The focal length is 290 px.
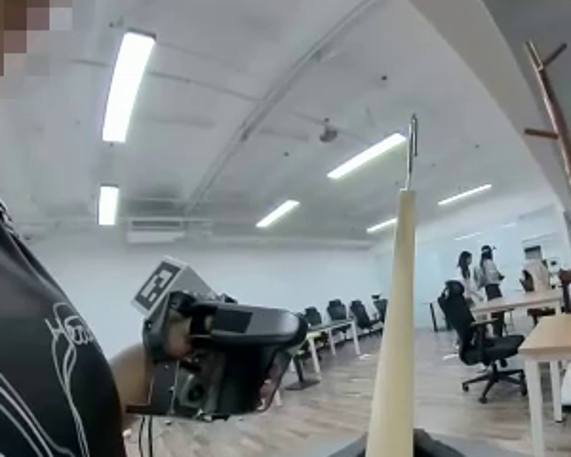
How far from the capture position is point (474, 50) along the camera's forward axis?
1.114 m

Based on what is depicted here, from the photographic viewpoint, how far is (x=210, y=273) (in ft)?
18.107

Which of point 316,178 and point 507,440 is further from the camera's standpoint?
point 316,178

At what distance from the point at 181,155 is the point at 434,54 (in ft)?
11.178

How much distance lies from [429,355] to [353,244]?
3.842 m

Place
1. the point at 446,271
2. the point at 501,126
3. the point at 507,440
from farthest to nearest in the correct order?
1. the point at 446,271
2. the point at 501,126
3. the point at 507,440

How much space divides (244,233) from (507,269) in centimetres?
550.3

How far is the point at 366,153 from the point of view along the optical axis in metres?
3.399

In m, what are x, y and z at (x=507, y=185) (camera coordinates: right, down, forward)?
(4.485, -1.132, 4.891)

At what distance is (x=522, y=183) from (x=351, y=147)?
3706mm

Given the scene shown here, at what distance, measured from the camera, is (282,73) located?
2.952 metres

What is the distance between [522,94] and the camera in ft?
4.459

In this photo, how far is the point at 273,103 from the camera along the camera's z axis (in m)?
3.243

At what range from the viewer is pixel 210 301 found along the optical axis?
28.4 cm

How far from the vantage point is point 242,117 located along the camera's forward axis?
3658mm

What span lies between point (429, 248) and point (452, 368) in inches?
152.69

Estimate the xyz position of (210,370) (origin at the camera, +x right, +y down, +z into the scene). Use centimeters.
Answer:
(-8.1, 13.4, 27.6)

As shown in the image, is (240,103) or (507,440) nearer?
(507,440)

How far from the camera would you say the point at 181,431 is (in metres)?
2.971

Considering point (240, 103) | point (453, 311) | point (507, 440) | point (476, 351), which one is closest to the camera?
point (507, 440)

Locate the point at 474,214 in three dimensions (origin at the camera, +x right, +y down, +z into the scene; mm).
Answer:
(4085, -477, 5486)

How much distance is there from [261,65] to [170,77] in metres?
0.847

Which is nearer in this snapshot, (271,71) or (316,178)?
(271,71)
